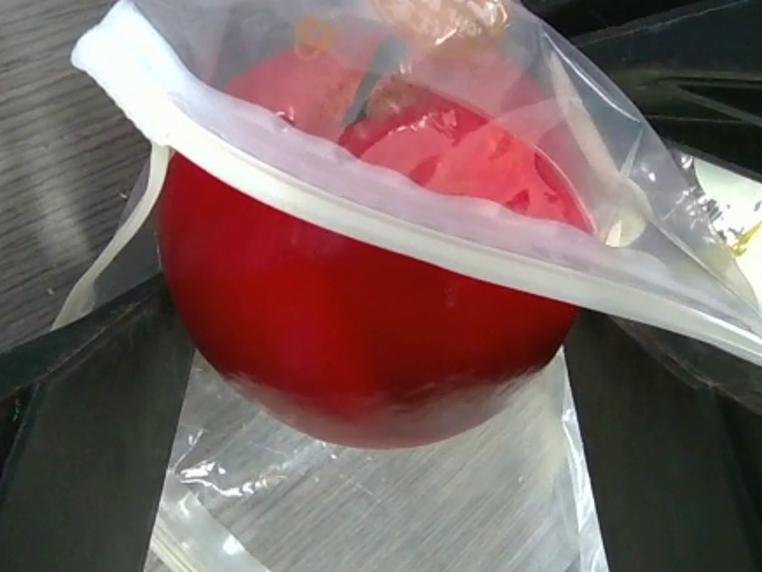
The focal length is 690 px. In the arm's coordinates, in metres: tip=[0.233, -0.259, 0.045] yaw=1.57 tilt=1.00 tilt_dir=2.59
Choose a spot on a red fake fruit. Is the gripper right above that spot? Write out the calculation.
Red fake fruit: at (371, 345)
Where the gripper would land: (378, 285)
Offset right in the image: about -0.032 m
Offset up in the image: about 0.001 m
Image right, in the arm's axes = (cos(yaw), sin(yaw)) = (cos(1.57), sin(1.57)) = (0.001, 1.000)
Image up, in the arm's axes = (-sin(yaw), cos(yaw)) = (-1.000, 0.001)
Move = offset right * image right + offset up * image up = -0.032 * (0.001, 1.000) + 0.001 * (-1.000, 0.001) = (-0.001, -0.032) m
New position = tip + move = (0.233, -0.259) + (-0.001, -0.032) = (0.232, -0.291) m
Distance to move = sqrt((-0.001)^2 + (-0.032)^2) = 0.032 m
Lined up (within 0.02 m)? 0.032 >= 0.02, so no
